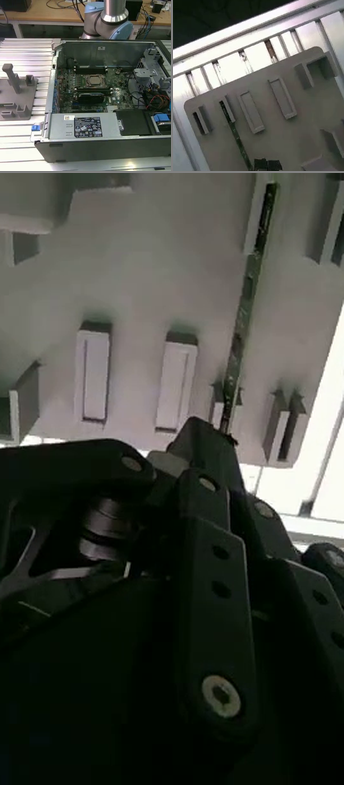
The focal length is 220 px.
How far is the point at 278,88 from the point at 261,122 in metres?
0.05

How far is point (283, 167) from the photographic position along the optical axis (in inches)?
11.79

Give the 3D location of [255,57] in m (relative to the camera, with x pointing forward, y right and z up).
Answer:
(0.310, -0.004, 0.039)

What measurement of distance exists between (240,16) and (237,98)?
92.4 centimetres

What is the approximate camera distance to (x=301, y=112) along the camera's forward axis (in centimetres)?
30.4

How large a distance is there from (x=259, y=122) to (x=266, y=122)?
0.55 inches

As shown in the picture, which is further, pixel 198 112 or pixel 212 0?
pixel 212 0

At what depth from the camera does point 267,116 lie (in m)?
0.30

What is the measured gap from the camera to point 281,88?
294mm

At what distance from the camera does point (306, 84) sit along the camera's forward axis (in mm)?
287

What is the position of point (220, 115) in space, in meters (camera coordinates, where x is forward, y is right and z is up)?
(0.296, -0.051, -0.040)

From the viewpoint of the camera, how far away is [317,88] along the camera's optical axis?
0.31 metres

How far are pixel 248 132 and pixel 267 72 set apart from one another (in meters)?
0.09

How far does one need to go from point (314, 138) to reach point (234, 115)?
114 millimetres

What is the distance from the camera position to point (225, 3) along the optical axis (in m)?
1.14

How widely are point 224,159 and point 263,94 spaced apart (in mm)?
102

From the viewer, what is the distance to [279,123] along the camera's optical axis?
301 millimetres

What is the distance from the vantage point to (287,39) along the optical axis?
0.31 meters

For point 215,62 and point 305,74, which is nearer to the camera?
point 305,74

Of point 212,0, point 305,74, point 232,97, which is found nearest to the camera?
point 305,74

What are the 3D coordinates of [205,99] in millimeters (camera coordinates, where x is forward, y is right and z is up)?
(296, -72, -19)

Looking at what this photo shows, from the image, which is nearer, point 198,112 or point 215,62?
point 198,112

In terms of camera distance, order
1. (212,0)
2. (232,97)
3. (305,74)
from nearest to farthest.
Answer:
(305,74)
(232,97)
(212,0)
